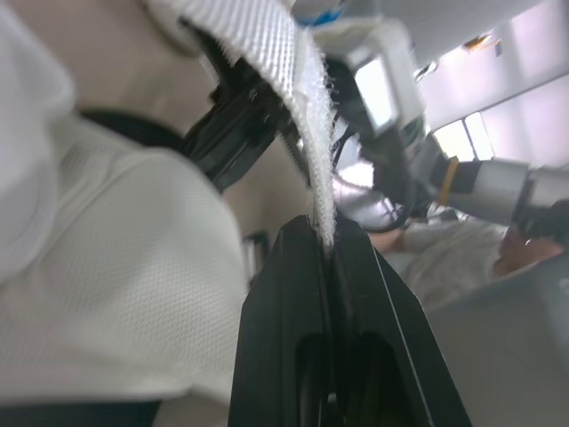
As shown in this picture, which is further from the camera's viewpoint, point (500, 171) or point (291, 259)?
point (500, 171)

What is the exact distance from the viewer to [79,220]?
0.351ft

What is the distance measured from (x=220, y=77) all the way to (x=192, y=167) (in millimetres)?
62

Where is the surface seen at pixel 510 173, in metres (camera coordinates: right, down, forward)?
(0.213, -0.036, 0.332)

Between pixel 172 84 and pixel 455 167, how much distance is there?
0.913 ft

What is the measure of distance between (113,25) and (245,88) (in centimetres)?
12.3

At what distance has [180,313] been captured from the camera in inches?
4.51

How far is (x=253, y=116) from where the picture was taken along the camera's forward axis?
0.183 meters

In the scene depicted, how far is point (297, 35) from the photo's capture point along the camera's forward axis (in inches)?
3.11

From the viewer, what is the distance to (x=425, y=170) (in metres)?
0.365

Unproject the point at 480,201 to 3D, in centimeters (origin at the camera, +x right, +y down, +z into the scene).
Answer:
(18.9, -0.9, 34.2)

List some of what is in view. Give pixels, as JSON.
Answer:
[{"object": "white strap", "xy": [298, 106]}]

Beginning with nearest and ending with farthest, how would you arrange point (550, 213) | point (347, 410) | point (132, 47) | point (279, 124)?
point (347, 410) < point (279, 124) < point (132, 47) < point (550, 213)

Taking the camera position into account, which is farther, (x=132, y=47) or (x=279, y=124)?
(x=132, y=47)

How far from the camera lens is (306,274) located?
66 millimetres

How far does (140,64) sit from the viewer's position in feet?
0.799

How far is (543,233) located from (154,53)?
1.174ft

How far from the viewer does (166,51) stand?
10.79 inches
